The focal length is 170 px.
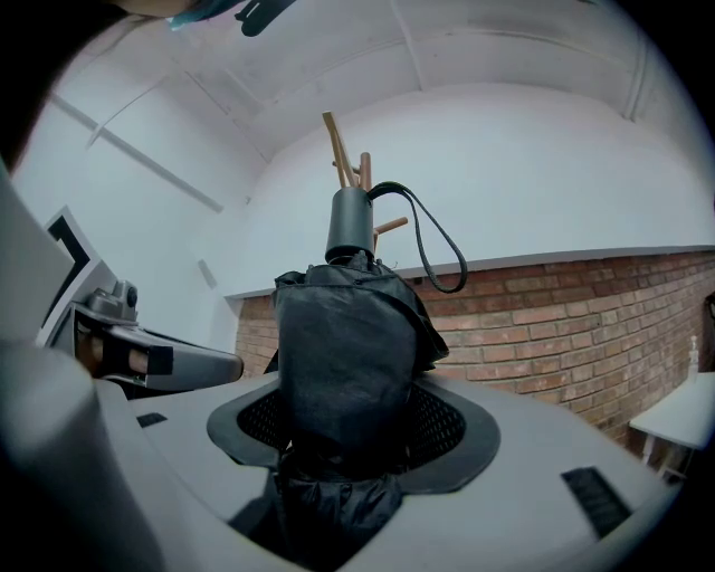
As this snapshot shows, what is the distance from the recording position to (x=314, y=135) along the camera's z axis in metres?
1.274

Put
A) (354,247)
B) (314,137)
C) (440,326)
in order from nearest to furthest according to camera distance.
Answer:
(354,247) → (440,326) → (314,137)

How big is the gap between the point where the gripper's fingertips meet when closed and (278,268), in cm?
80.8

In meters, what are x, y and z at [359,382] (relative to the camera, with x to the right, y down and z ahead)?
(0.001, 0.042, 0.066)

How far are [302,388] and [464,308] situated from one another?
617 millimetres

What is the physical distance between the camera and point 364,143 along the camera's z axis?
87.5 cm

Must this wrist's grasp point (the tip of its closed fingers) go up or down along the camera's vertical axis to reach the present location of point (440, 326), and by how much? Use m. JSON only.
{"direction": "down", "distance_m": 0.095}

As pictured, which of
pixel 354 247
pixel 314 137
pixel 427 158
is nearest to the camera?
pixel 354 247

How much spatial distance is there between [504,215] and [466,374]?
1.788 ft

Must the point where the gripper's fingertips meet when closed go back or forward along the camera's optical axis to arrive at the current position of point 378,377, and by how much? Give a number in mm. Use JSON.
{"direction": "back", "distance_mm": 38}

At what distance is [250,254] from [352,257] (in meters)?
1.133

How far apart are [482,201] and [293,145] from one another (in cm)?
185.7

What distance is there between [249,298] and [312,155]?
3.866 feet

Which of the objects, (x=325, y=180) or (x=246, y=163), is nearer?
(x=325, y=180)

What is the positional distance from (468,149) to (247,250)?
1.394 metres

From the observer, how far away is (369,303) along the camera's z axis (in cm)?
7.3

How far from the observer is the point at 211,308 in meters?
0.952

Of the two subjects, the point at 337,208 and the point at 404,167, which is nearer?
the point at 337,208

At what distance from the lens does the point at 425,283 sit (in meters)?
0.622

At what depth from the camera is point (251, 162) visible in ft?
4.412

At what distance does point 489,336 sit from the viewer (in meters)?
0.466

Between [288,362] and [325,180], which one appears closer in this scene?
[288,362]

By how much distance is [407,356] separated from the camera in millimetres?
76

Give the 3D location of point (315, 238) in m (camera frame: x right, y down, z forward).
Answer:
(-0.191, -0.213, 0.749)

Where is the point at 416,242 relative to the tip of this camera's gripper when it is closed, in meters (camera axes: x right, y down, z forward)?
(0.204, -0.193, 0.432)

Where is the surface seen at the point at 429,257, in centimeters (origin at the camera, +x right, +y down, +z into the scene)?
(22.7, -8.6, 50.4)

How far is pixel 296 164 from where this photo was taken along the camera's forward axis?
116.2 cm
